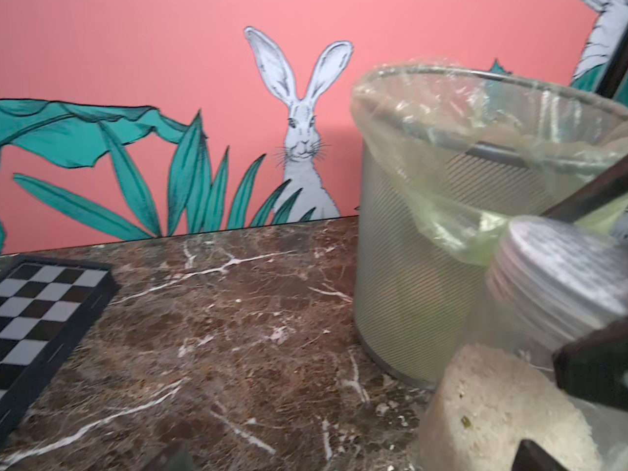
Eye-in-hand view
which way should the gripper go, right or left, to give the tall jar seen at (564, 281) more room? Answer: left
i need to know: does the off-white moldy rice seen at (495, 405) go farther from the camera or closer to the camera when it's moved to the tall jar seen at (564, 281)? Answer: closer
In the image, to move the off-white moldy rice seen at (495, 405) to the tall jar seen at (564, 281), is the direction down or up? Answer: up
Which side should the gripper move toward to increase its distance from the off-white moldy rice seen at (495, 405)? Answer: left
